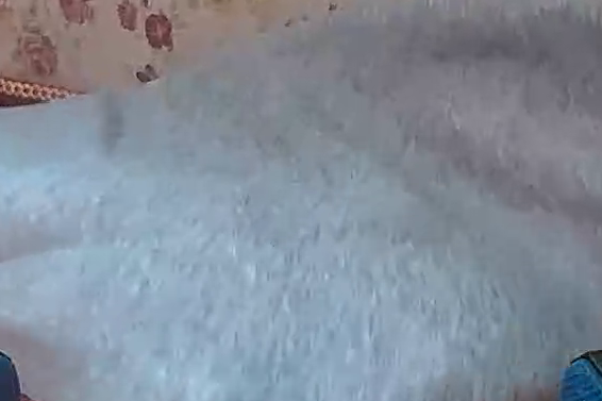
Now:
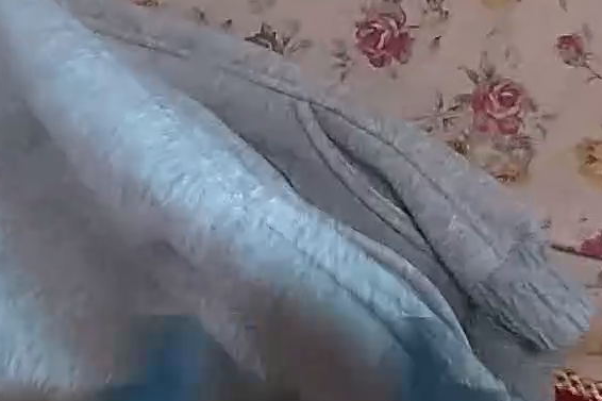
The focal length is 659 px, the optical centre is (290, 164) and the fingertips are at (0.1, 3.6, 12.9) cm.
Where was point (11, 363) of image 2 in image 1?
[473, 398]
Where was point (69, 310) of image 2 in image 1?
[498, 315]
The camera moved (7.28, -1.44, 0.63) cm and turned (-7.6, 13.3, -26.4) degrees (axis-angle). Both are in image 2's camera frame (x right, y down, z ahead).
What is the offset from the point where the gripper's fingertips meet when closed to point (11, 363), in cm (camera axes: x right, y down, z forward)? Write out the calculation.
In image 1: (473, 398)
Lens distortion: too large to triangulate
Depth by eye ≈ 19.0 cm
Right of the camera ≈ -8.9 cm
Down from the camera ≈ 6.3 cm
From the fingertips = (right, down, depth) − fingertips = (-8.9, 6.3, 19.0) − (0.1, 3.6, 12.9) = (-9.0, 2.7, 6.1) cm
Between the fingers? no
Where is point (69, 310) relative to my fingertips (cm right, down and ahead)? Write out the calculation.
In image 1: (498, 315)
Lens distortion: too large to triangulate
Depth by eye ≈ 20.8 cm
Right of the camera ≈ -7.4 cm
Down from the camera ≈ 4.9 cm
From the fingertips = (right, down, depth) − fingertips = (-7.4, 4.9, 20.8) − (0.1, 3.6, 12.9) = (-7.5, 1.3, 7.9) cm
Between the fingers? no
